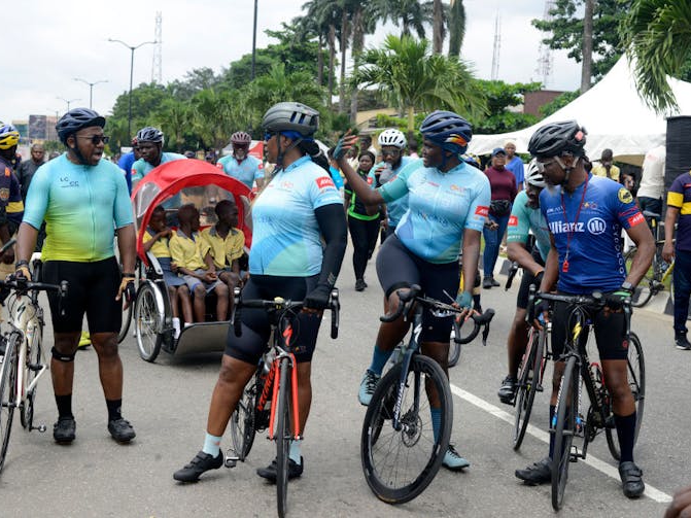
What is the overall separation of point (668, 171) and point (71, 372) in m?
10.4

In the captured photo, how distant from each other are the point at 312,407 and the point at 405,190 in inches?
79.0

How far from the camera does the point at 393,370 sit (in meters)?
5.11

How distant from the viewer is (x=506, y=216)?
13410 millimetres

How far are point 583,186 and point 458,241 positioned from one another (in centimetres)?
81

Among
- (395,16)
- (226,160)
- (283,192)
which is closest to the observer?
(283,192)

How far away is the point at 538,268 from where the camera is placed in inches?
240

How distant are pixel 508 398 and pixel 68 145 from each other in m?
3.35

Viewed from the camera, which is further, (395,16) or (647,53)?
(395,16)

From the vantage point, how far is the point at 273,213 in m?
5.19

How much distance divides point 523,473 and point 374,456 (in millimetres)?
888

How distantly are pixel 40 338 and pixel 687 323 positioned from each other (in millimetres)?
7925

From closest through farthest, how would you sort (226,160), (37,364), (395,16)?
(37,364), (226,160), (395,16)

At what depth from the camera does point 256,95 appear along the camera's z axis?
43868 mm

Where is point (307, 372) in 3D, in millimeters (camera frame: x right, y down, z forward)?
(-212, 632, 5273)

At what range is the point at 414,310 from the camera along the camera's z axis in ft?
17.0

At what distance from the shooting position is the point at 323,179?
5.20m

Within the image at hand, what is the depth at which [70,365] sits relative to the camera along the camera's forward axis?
606cm

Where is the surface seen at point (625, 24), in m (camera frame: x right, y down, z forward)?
(4.74, -3.97, 16.00)

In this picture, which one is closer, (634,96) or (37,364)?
(37,364)

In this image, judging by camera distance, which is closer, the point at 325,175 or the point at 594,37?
the point at 325,175

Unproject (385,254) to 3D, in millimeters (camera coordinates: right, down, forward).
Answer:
(245, -25, 5766)

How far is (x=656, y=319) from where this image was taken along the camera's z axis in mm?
11639
